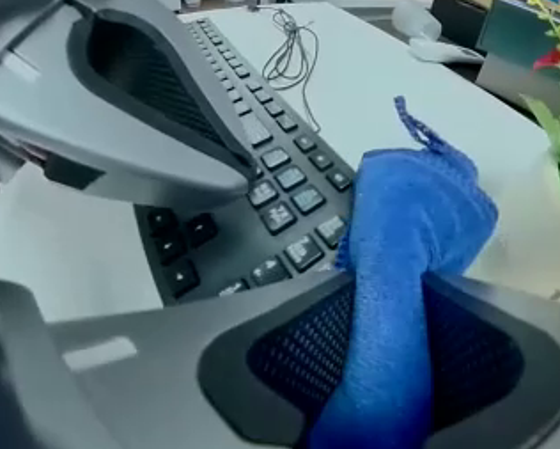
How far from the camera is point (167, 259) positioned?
0.498 feet

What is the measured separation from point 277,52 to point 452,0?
37.4 centimetres

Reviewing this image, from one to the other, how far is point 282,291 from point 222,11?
53.2 cm

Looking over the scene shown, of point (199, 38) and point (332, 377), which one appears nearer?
point (332, 377)

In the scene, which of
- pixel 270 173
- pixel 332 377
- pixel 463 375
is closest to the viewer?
pixel 463 375

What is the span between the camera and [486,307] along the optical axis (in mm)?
64

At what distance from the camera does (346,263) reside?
0.113 m

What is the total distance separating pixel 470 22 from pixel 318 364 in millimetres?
551

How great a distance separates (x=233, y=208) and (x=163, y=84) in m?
0.074

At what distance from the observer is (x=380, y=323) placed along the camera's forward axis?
90mm

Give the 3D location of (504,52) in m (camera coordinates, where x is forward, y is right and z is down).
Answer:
(0.194, 0.255, -0.198)

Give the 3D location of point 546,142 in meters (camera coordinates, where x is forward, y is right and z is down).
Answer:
(0.184, 0.284, -0.073)

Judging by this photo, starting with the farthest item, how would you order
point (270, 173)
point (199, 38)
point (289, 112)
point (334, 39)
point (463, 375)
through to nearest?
point (334, 39)
point (199, 38)
point (289, 112)
point (270, 173)
point (463, 375)

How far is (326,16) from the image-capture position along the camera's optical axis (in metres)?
0.400

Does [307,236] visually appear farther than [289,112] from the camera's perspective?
No

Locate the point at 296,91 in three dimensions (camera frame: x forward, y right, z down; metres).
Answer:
(0.259, 0.010, -0.134)

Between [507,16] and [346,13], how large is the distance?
342 millimetres

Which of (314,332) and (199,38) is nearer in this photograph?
(314,332)

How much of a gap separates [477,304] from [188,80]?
0.446ft

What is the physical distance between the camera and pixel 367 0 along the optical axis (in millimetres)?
513

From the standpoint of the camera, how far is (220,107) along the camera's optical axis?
0.385 feet

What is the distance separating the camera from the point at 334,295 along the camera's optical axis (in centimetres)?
9.4

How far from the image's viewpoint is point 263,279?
0.136 m
